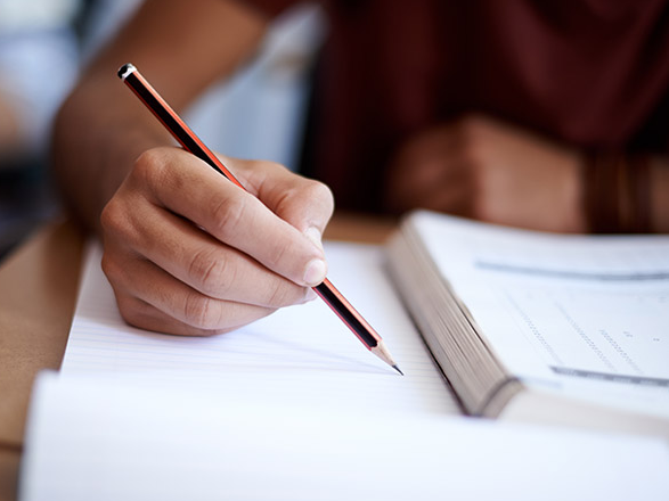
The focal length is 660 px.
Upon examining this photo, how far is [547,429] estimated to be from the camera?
0.30m

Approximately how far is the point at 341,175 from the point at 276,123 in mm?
2022

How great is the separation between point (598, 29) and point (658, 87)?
0.35ft

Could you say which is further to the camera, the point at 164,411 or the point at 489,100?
the point at 489,100

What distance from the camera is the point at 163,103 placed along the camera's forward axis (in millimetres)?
403

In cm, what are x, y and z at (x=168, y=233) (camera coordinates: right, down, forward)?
(-10, -1, 38)

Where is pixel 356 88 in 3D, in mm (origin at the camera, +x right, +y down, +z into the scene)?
(30, -229, 936)

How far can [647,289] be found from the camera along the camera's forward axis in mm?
505

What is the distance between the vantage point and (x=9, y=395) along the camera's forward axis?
1.12ft

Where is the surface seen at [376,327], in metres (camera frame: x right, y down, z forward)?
(0.03, 0.05, 0.46)

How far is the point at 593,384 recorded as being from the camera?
0.35 m

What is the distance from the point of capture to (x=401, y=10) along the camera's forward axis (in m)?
0.87

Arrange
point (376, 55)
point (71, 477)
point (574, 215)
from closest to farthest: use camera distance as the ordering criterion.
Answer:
point (71, 477) → point (574, 215) → point (376, 55)

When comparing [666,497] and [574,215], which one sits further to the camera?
[574,215]

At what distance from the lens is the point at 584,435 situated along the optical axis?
11.8 inches

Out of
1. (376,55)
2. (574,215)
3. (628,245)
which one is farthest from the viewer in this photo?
(376,55)

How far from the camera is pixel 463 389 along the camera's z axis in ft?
1.23

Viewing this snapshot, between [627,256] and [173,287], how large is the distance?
390mm

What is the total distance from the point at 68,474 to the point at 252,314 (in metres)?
0.16

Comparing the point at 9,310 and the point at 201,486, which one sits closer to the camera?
the point at 201,486

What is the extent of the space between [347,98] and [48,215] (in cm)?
212

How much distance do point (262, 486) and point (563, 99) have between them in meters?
0.68

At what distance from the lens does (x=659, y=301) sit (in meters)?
0.48
